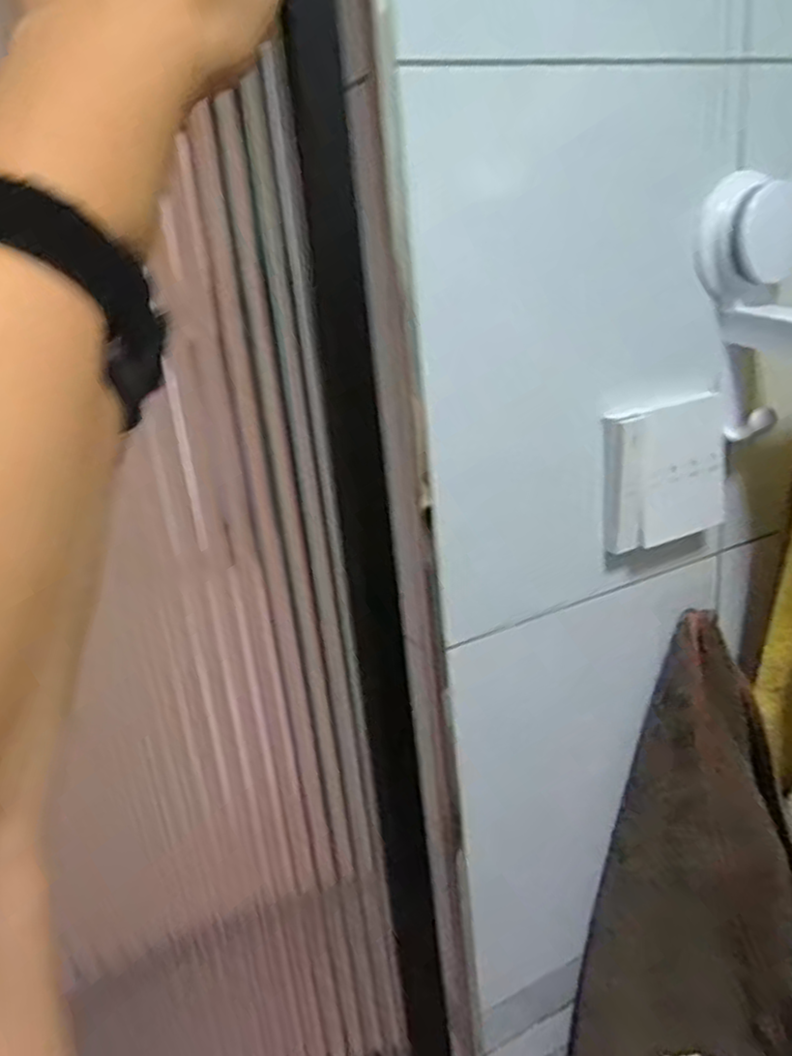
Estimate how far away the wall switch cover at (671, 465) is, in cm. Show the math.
Edge pixels: (660, 396), (660, 548)
Actual size ≈ 9.6 cm
Apparent size = 548 − 396 = 152 px
Focal length ≈ 710 px
Distance from the camera = focal length × actual size / apparent size = 710 × 9.6 / 152 = 44.8 cm
